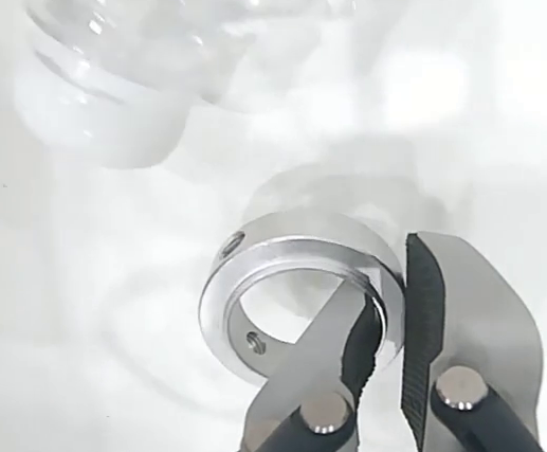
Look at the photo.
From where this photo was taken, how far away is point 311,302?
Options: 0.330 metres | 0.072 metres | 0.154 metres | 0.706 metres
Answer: 0.154 metres
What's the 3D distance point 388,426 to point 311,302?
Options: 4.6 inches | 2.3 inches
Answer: 2.3 inches
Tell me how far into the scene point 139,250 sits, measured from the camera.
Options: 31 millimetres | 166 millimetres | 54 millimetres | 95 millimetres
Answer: 166 millimetres
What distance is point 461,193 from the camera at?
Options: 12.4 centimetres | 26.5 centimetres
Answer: 12.4 centimetres
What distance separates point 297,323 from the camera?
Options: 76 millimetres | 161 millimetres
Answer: 161 millimetres
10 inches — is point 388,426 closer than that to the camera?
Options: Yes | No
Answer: Yes
